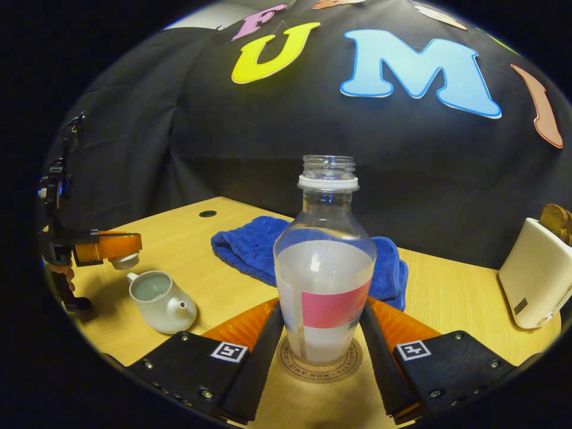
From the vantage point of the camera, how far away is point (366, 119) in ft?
1.042

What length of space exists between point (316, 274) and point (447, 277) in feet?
1.056

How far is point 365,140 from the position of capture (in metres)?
0.335

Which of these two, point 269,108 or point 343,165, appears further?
point 269,108

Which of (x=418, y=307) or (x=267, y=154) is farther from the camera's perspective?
(x=267, y=154)

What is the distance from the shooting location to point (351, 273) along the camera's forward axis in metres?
0.079

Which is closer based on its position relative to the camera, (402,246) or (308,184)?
(308,184)

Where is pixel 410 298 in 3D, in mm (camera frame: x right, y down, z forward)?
(173, 139, 204)

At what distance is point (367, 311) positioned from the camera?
10.2 centimetres

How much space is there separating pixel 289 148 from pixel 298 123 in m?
0.076

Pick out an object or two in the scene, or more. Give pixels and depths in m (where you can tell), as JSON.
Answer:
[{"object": "white teapot", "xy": [161, 301]}, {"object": "teapot lid", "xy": [124, 260]}, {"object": "white toaster", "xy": [542, 274]}, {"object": "folded blue towel", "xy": [263, 246], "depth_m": 0.305}, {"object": "wooden table", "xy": [462, 298], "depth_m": 0.170}, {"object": "round coaster", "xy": [348, 361], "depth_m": 0.116}]

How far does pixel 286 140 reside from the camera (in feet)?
1.437

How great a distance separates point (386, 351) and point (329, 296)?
4.5 cm

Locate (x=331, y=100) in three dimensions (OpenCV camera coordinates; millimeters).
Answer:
(87, -287, 342)

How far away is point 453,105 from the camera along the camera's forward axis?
0.634 ft

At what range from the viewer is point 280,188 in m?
0.508

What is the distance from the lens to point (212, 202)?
27.09 inches

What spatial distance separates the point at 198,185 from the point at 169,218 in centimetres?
28.3
